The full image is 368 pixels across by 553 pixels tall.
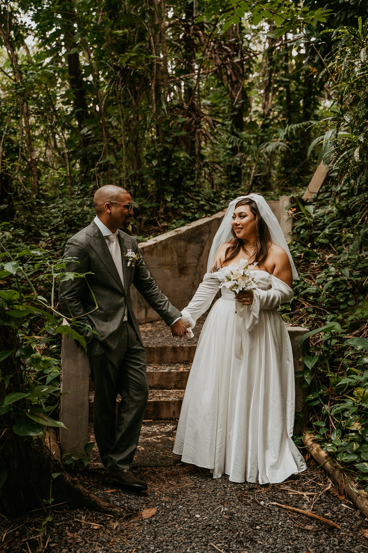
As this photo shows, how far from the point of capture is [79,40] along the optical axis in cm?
668

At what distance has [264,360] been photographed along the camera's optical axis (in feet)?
9.91

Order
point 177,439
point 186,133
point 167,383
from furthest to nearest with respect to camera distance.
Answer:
point 186,133, point 167,383, point 177,439

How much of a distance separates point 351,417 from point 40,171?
7124 mm

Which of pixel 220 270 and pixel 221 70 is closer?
pixel 220 270

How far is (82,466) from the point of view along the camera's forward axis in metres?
2.91

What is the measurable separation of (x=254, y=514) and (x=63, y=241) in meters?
3.98

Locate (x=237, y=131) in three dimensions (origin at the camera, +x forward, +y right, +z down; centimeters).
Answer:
(852, 114, -311)

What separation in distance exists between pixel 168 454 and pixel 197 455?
1.23 feet

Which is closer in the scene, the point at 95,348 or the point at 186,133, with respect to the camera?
the point at 95,348

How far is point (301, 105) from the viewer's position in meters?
9.37

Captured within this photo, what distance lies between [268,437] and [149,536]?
1.14 meters

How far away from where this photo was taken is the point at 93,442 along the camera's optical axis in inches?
111

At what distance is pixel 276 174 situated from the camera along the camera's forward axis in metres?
9.16

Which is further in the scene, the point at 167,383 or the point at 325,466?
the point at 167,383

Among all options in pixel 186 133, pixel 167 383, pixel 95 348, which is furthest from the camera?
pixel 186 133

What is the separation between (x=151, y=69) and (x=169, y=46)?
3.46 ft

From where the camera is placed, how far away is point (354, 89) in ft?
11.5

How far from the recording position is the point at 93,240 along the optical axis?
2.83 meters

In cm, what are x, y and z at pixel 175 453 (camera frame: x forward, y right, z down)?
(325, -7, 145)

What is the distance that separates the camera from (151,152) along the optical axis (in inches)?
253

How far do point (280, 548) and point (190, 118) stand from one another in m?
5.96

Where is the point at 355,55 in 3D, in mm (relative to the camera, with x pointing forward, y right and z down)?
(3434, 1479, -1904)
